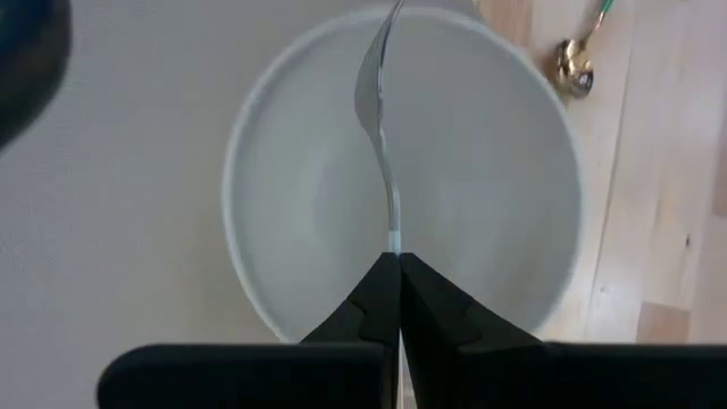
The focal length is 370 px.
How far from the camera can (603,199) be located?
0.834 ft

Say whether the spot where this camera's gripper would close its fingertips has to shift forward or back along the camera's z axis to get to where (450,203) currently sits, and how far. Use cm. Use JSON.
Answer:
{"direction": "forward", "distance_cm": 8.8}

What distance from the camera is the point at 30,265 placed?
6.85 inches

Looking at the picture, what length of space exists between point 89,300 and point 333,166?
0.456ft

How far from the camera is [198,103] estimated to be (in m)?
0.19

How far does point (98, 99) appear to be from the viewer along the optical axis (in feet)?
0.59

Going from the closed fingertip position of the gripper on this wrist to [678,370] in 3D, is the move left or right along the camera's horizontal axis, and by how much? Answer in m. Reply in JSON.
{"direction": "right", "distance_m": 0.020}

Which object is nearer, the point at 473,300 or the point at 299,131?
the point at 473,300

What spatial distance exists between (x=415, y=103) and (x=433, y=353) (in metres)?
0.14

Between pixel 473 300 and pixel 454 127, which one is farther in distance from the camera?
pixel 454 127

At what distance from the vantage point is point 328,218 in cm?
20.2

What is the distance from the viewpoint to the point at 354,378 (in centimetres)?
3.6

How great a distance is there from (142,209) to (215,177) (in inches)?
1.52

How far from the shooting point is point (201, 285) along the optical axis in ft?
0.63

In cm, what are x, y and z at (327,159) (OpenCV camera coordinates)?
(-2.1, -2.6, 20.0)

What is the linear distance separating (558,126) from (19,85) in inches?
9.84

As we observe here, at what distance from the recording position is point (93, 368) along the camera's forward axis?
180mm

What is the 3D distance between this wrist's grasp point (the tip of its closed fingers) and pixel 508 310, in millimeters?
85

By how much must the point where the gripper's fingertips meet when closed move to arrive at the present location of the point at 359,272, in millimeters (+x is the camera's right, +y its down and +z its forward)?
(-14, 17, 95)

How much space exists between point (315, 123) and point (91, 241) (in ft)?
0.41

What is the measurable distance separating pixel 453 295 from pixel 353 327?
0.081ft

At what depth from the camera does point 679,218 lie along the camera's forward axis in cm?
27.0

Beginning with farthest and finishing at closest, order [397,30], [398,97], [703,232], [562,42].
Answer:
1. [703,232]
2. [562,42]
3. [398,97]
4. [397,30]

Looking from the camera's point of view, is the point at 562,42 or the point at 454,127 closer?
the point at 454,127

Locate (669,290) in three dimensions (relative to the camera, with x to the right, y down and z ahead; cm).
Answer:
(22.4, 6.1, 26.8)

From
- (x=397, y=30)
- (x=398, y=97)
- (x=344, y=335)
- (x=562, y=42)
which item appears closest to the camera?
(x=344, y=335)

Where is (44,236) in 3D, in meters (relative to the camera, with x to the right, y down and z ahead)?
(-0.155, 0.014, 0.175)
